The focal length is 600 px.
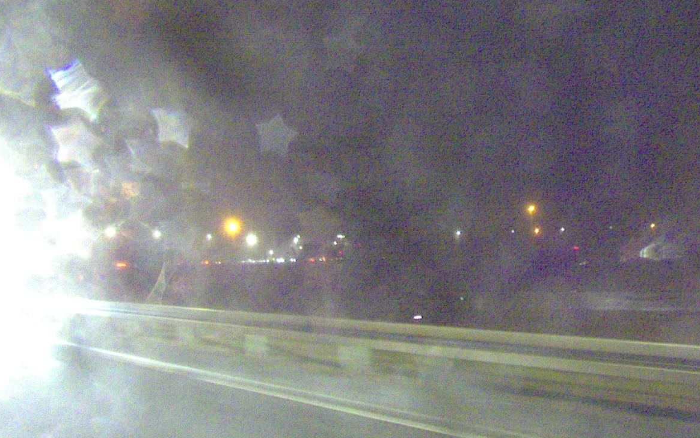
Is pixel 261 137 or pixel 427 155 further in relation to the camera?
pixel 427 155

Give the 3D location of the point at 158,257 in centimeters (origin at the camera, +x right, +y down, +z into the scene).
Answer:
(-646, 128, 2020)

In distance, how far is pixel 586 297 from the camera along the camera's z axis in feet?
31.7

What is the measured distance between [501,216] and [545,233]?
0.85m

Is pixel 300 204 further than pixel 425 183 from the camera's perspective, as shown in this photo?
Yes

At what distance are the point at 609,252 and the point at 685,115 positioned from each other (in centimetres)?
325

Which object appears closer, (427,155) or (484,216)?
(484,216)

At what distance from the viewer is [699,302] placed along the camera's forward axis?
949cm

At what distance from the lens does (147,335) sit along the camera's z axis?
1205 centimetres

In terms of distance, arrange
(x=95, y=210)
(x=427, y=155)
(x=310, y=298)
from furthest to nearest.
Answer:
(x=95, y=210) → (x=310, y=298) → (x=427, y=155)

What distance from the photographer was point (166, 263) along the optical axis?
20223mm

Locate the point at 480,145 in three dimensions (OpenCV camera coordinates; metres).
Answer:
(3.01, -1.63, 13.92)

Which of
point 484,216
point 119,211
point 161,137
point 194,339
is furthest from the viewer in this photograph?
point 119,211

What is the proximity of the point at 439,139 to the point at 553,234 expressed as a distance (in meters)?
4.76

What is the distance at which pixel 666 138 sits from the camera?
476 inches

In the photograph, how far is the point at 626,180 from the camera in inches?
429

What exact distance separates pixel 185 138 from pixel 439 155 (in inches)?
249

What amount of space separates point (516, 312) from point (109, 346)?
7.10 m

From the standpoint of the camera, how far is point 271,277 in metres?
14.9

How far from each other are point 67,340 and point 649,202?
37.2ft

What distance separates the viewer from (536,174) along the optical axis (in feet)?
42.8

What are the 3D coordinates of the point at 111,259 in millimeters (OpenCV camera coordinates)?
(-11488, 1881, 28822)

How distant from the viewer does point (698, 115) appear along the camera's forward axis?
10.6 meters
